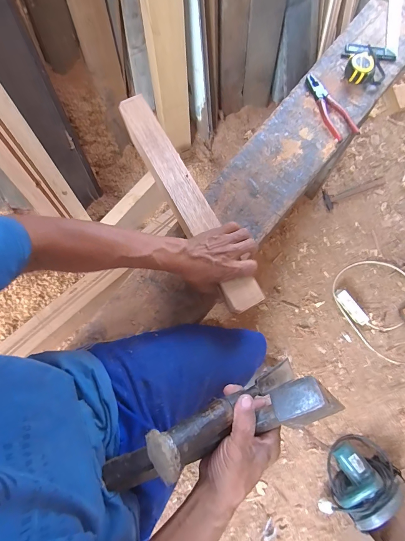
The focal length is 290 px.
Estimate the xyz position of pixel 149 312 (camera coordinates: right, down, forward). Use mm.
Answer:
(-110, 88, 597)

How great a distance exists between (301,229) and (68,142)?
956mm

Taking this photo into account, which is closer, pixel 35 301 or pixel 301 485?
pixel 35 301

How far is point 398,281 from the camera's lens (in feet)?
3.988

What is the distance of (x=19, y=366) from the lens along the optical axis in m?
0.306

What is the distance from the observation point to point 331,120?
0.700m

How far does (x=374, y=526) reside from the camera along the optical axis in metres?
0.886

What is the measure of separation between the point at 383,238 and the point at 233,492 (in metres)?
1.271

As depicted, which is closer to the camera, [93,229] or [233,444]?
[233,444]

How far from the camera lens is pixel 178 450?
0.946 ft

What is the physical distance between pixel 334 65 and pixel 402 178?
2.553 ft

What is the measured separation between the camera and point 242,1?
0.935 m

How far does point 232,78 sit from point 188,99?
21.4 centimetres

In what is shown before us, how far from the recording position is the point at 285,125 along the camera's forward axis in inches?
27.69

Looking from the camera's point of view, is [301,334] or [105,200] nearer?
[105,200]

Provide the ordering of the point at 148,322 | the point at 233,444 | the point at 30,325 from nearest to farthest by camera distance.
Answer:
the point at 233,444, the point at 148,322, the point at 30,325

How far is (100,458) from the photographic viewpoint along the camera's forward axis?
0.396 metres

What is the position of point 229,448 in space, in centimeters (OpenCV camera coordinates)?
(3.0, 20.0, 32.1)

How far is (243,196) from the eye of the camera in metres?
0.661

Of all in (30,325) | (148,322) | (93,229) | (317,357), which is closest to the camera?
(93,229)

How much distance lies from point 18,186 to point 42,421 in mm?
595

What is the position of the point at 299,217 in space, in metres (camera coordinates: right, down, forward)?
(0.430, -0.237, 1.274)

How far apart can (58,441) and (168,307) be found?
31.1 cm
